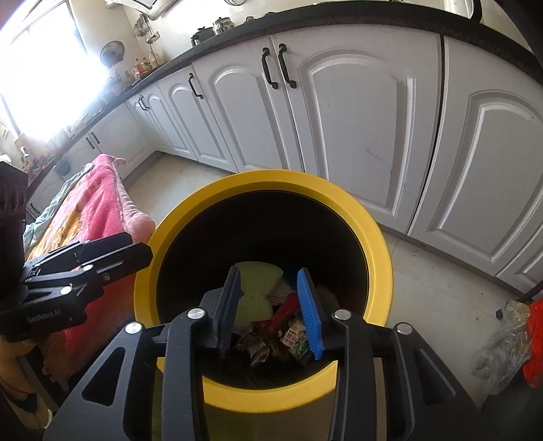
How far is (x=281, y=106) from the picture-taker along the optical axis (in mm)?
550

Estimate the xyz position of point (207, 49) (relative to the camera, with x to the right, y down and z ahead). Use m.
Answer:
(-0.204, -0.550, 0.486)

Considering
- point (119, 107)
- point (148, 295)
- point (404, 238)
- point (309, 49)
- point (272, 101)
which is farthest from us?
point (119, 107)

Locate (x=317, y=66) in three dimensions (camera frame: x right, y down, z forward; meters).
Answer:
(0.107, -0.355, 0.382)

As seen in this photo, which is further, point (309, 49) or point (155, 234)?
point (309, 49)

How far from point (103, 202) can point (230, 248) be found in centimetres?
24.5

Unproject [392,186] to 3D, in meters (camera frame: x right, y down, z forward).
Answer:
(0.333, -0.095, 0.508)

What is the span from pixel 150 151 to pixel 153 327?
2.034m

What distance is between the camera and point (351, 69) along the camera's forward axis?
1.120ft

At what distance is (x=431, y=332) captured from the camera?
0.446 meters

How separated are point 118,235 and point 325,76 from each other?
0.498 m

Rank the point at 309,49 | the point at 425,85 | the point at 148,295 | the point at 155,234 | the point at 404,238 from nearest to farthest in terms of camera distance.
1. the point at 148,295
2. the point at 155,234
3. the point at 425,85
4. the point at 309,49
5. the point at 404,238

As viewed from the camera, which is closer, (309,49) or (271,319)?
(271,319)

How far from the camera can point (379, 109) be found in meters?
0.376

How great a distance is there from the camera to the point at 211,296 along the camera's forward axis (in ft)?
0.309

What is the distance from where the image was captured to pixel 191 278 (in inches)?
11.13

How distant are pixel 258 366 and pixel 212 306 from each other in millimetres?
239

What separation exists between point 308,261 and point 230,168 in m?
0.832

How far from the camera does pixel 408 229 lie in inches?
22.60

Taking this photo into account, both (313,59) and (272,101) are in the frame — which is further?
(272,101)

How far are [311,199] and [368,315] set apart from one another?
0.152 meters

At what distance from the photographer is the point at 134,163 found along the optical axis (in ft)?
5.155

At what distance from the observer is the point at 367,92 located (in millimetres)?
362
